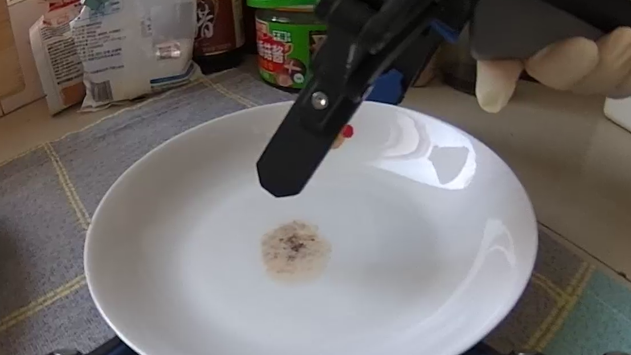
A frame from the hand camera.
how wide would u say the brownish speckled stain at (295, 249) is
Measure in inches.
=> Close to 1.1 inches.
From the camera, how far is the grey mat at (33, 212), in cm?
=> That's 22.0 centimeters.
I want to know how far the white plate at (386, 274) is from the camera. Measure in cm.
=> I'd say 16.7 centimeters.
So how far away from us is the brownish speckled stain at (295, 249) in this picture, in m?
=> It's roughly 0.179 meters from the lens.
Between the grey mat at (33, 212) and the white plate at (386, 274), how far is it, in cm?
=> Around 20.4 centimeters.
